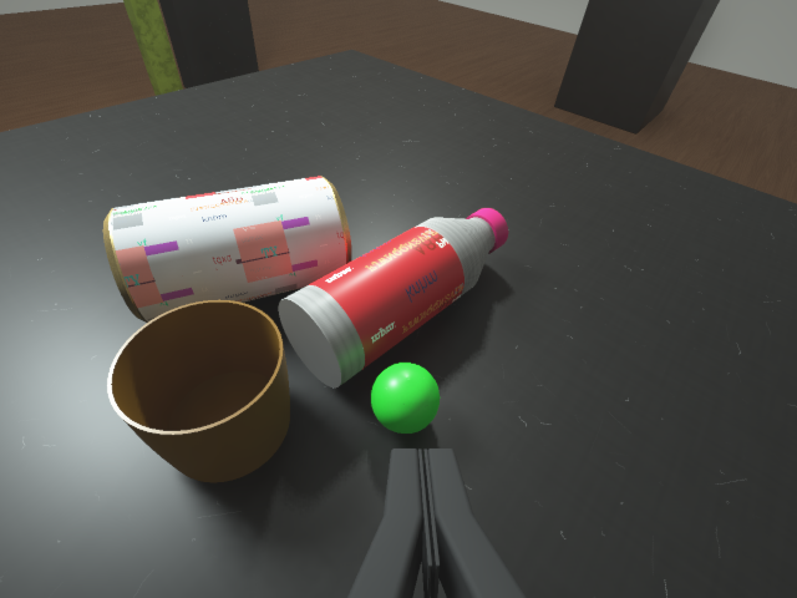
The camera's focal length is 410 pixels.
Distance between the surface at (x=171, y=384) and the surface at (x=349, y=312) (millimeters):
94 mm
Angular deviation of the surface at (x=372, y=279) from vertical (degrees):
79°
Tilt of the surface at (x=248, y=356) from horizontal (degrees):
85°
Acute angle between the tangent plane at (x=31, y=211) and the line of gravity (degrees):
90°
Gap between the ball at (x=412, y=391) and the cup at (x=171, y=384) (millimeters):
39 mm
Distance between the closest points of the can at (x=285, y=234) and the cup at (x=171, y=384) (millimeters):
29 mm
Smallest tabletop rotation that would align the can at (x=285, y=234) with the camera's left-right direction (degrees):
24°
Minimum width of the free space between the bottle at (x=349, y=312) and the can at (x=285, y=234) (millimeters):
6 mm
